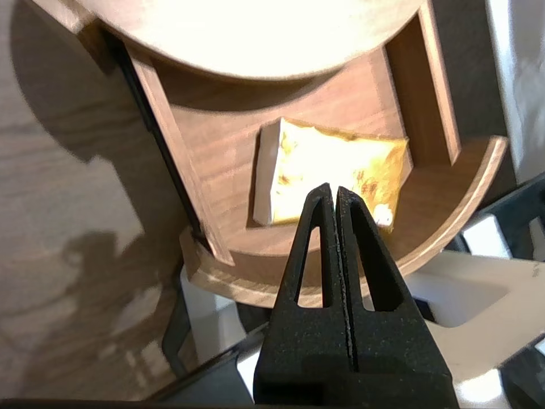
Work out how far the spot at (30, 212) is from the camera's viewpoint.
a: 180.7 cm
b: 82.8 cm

b

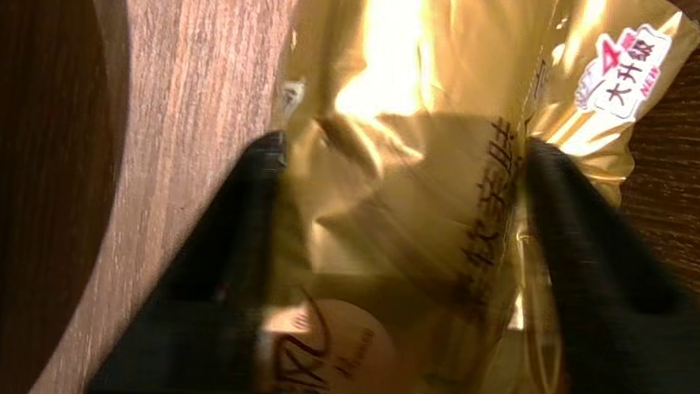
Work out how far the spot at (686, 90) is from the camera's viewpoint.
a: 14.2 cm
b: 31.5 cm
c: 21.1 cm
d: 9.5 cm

a

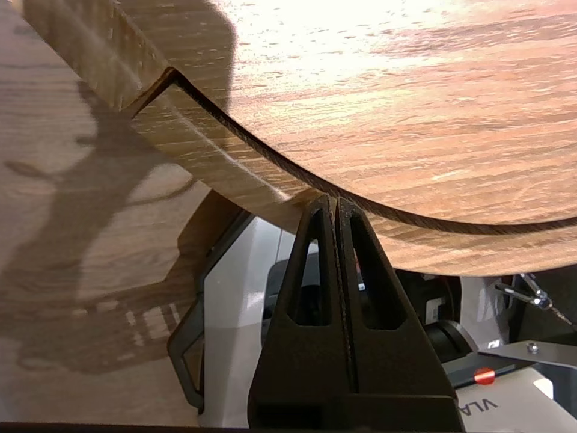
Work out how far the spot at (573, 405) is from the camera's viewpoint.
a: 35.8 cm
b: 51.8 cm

a

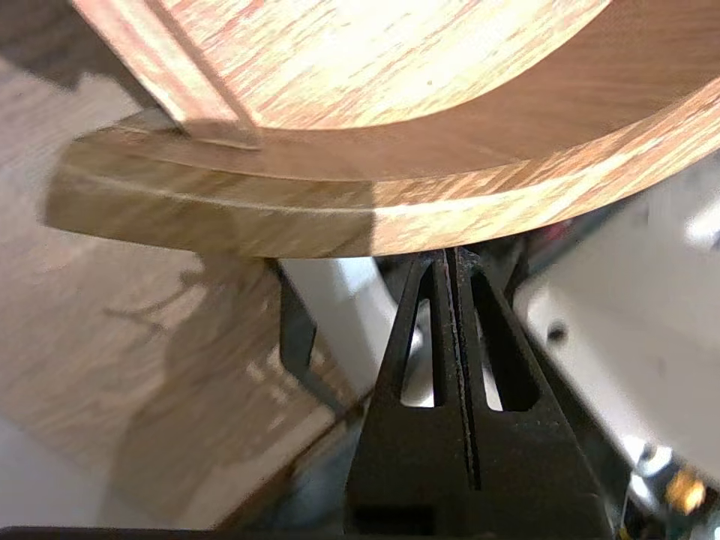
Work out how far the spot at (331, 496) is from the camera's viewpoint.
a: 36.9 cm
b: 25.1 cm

b

